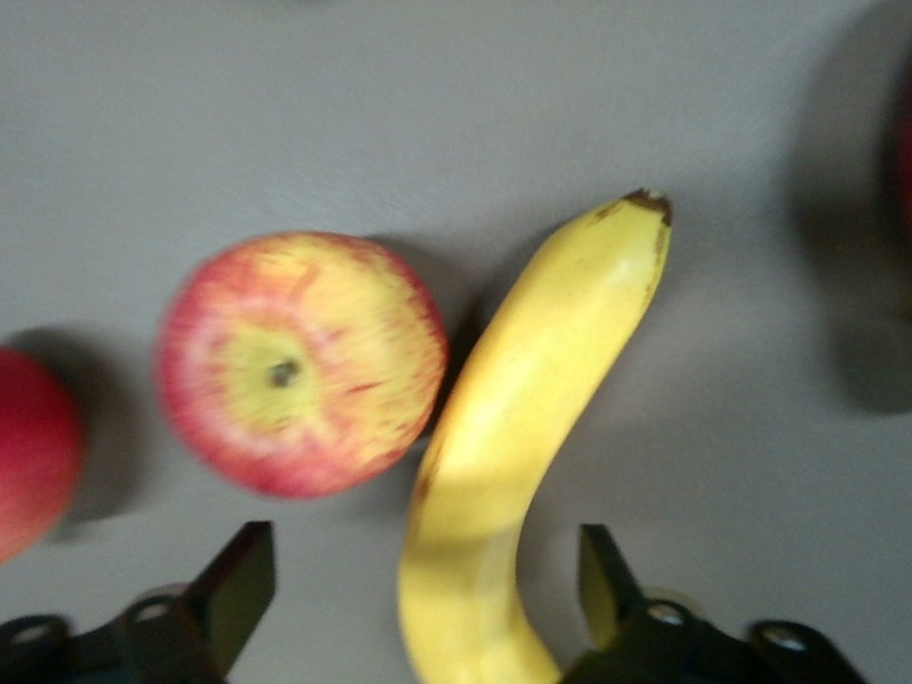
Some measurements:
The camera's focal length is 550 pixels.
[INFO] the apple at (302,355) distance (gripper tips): 75mm
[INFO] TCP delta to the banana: 41mm to the right, then 76mm up, then 11mm back
